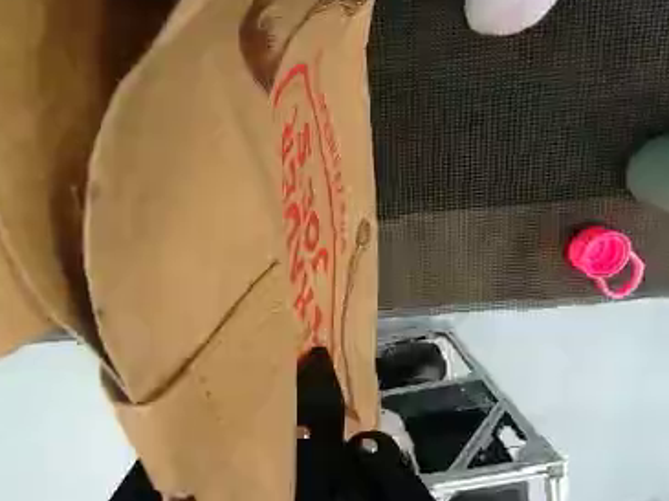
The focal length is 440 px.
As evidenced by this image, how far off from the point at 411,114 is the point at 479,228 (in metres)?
0.146

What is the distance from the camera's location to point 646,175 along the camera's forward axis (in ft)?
1.566

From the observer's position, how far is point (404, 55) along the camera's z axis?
1.479ft

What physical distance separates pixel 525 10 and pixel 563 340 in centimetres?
112.2

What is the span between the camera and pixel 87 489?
1.300 m

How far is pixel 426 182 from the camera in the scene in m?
0.490

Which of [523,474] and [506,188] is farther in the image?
[523,474]

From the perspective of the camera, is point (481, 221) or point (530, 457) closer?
point (481, 221)

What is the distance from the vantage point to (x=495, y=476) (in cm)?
71.8

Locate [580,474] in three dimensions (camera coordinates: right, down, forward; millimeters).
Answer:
(732, 679, 1425)

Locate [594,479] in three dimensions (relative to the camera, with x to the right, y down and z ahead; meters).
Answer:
(0.777, 0.697, 1.430)

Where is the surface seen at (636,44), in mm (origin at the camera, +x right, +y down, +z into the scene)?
(290, -199, 470)

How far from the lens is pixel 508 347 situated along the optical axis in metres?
1.302

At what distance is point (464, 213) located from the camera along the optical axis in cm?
50.4

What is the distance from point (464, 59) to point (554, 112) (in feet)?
0.354

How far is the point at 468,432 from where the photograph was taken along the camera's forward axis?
87.1 cm

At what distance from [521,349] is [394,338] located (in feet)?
1.169

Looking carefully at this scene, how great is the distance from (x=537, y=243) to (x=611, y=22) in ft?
0.729

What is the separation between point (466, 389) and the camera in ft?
3.185

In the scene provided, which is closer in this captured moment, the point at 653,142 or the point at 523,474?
the point at 653,142

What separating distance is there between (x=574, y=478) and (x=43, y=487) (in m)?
1.671
